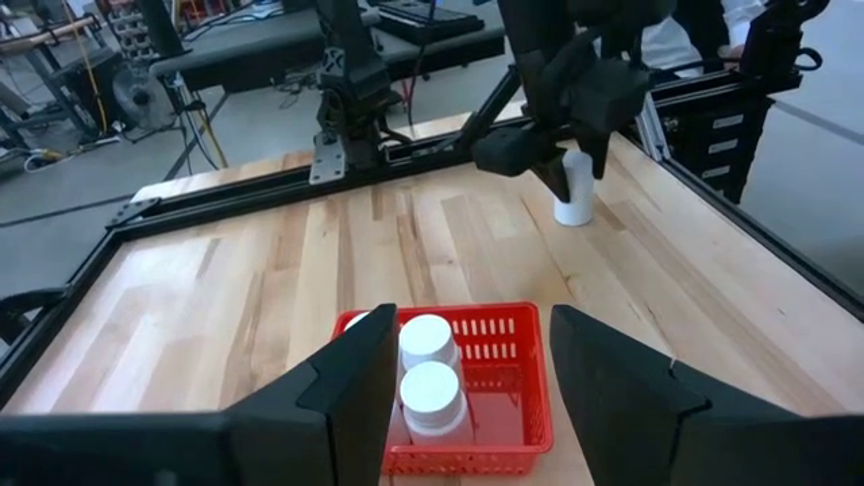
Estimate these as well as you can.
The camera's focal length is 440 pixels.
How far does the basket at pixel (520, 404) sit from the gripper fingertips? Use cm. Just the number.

27.5

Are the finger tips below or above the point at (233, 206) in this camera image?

below

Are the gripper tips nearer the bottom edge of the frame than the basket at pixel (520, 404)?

no

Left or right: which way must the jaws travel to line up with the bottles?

left

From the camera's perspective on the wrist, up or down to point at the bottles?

down

